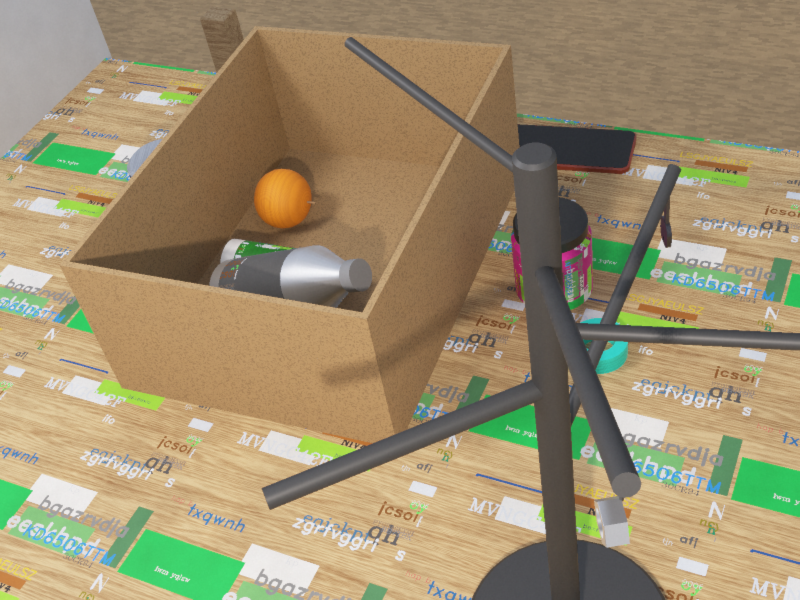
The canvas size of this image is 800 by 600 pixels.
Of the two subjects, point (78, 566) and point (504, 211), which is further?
point (504, 211)

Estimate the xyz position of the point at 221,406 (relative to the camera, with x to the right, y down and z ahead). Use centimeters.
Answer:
(-17.2, 10.2, 102.5)

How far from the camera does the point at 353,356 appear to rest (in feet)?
2.918

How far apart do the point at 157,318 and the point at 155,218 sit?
15.2cm

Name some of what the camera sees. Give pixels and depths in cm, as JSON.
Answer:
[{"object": "nut", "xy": [611, 521], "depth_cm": 37.1}, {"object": "phone", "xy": [584, 147], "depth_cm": 122.2}]

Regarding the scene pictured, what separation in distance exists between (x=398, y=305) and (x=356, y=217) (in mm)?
311

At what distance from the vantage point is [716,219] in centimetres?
111.7

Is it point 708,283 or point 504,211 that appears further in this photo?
point 504,211

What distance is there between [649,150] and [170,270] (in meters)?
0.551

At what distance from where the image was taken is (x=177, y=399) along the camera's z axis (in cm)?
104.6

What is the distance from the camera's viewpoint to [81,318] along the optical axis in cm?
115.3

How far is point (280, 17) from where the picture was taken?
3.455m

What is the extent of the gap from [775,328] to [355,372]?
1.323ft

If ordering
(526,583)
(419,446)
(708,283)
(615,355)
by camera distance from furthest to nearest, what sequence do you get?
(708,283) > (615,355) > (526,583) > (419,446)

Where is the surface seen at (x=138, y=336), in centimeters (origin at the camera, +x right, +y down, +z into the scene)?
(-24.2, 3.4, 98.9)

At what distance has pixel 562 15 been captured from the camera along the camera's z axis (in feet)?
10.546

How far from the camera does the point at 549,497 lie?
0.674 meters

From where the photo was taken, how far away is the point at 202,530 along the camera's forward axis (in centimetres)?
93.4
